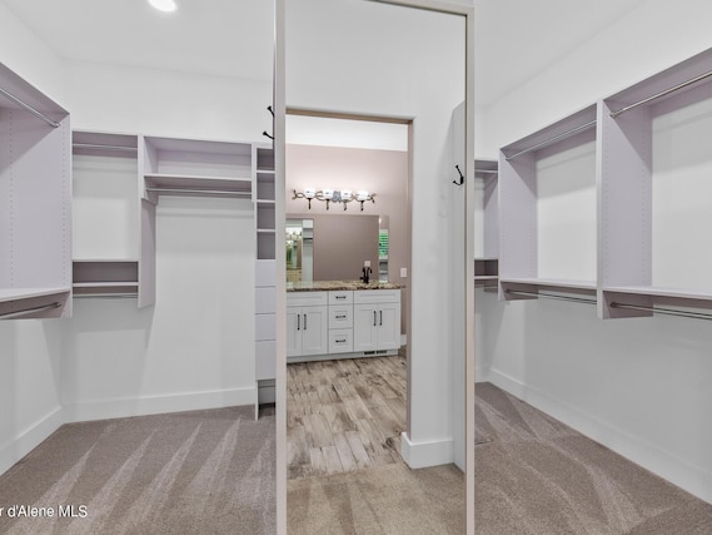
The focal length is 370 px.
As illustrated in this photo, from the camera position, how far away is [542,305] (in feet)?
7.98

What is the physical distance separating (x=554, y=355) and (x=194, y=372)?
267 centimetres

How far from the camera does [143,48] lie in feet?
8.47

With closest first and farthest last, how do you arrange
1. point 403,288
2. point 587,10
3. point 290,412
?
1. point 290,412
2. point 403,288
3. point 587,10

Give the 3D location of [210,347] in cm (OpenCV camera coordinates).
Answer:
(-117, 65, 301)

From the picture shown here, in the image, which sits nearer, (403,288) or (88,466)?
(403,288)

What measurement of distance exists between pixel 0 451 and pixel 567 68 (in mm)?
4083

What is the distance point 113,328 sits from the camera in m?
2.83

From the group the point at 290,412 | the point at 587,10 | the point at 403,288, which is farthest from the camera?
the point at 587,10

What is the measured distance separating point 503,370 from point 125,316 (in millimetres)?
2743

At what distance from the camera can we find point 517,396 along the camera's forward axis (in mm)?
2339

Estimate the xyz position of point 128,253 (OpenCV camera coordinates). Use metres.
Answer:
(-1.71, -0.10, 2.81)

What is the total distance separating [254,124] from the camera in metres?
3.00

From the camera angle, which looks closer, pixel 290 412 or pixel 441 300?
pixel 290 412

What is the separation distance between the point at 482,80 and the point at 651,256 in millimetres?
1545

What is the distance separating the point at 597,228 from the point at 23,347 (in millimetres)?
3358

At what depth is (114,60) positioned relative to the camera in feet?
8.97

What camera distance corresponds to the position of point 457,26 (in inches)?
58.0

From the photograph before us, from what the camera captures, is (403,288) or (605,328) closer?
(403,288)

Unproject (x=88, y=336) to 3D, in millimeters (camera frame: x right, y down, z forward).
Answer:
(-1986, 512, 2778)

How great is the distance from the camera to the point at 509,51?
245 centimetres

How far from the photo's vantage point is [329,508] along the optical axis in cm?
169

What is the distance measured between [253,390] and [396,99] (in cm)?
249
